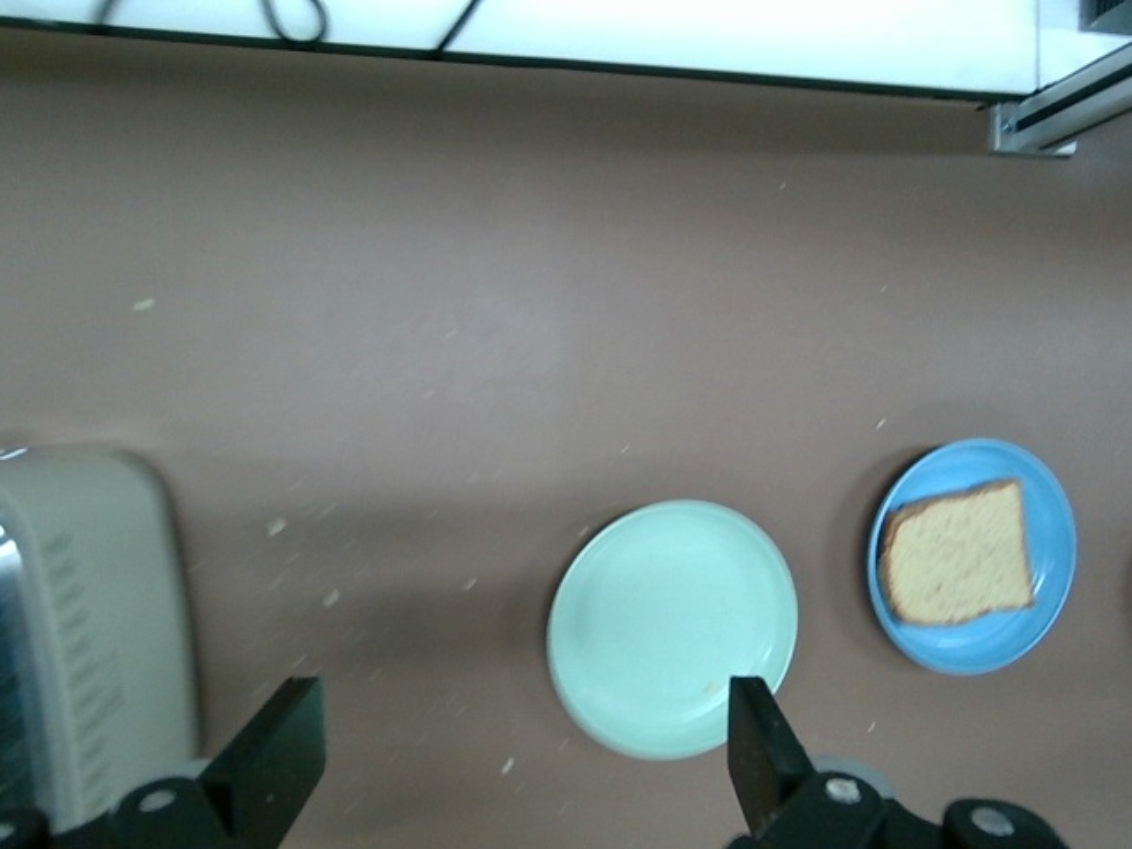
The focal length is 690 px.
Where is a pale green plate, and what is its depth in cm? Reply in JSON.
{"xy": [671, 628], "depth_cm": 54.3}
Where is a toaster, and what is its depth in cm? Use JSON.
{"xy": [87, 621], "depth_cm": 34.6}
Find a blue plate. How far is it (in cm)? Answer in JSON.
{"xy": [1058, 531], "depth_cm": 59.8}
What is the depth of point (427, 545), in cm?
51.3
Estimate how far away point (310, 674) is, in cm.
50.0
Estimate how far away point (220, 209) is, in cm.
47.9
